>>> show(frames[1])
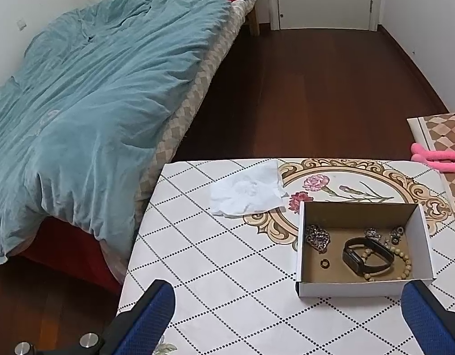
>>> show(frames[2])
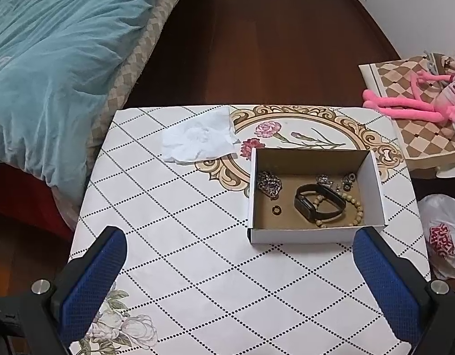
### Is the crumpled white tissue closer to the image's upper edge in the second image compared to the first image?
yes

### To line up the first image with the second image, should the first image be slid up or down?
up

